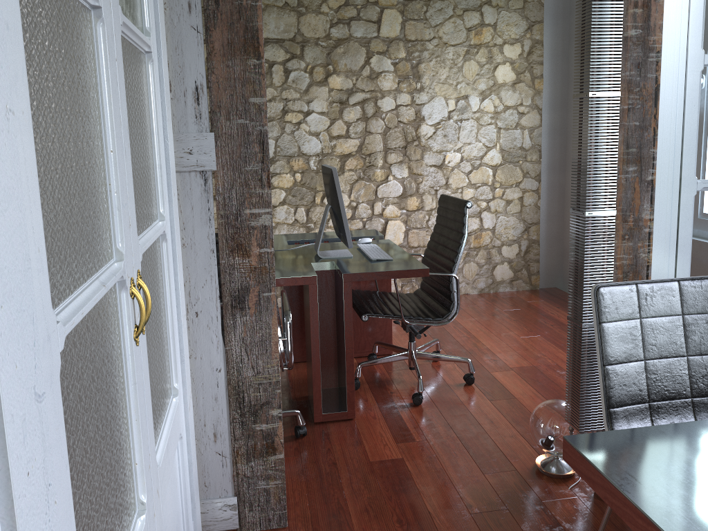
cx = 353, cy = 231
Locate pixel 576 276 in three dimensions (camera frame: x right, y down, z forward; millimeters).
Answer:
(786, 161, 2165)

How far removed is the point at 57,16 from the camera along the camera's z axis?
2.52 ft

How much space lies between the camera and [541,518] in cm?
219

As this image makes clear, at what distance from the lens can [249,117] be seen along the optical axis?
6.40 ft

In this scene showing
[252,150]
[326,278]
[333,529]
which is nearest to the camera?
[252,150]

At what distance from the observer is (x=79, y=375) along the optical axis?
2.56 ft

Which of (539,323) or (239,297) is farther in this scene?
(539,323)

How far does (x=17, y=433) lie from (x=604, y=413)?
5.43 feet

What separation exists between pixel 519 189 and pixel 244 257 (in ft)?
12.0

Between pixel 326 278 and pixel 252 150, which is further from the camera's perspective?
pixel 326 278

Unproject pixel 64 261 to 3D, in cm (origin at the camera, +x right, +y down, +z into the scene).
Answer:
(-35, 4, 75)

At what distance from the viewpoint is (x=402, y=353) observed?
3.42 m

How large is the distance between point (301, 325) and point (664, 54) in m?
2.46

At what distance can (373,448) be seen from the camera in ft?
8.92

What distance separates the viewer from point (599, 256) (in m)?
2.14

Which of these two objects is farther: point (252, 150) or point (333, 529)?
point (333, 529)

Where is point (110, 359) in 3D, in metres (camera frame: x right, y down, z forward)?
(-0.38, 0.20, 0.95)

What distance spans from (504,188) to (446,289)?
2.19m

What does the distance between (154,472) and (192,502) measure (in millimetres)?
618

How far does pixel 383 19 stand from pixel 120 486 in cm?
439

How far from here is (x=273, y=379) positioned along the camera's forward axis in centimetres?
209

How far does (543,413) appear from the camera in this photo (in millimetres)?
2434

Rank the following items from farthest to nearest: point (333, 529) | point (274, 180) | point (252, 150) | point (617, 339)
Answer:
point (274, 180) → point (333, 529) → point (252, 150) → point (617, 339)
